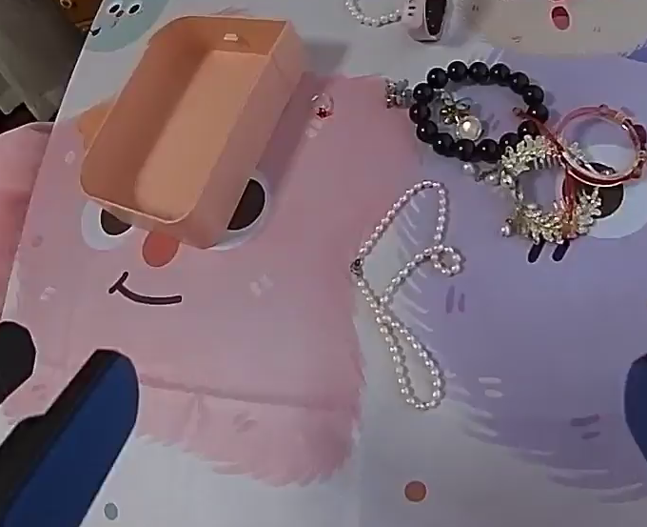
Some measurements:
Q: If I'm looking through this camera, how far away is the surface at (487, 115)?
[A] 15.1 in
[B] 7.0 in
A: A
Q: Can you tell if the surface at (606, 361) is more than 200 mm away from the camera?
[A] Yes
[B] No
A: A
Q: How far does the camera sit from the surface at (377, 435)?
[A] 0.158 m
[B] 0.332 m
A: B
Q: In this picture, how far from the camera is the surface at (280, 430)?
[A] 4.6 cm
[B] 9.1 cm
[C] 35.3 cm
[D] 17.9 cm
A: C
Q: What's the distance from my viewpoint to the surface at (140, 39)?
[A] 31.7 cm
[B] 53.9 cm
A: B
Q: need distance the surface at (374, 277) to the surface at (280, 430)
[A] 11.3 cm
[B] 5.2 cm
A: A
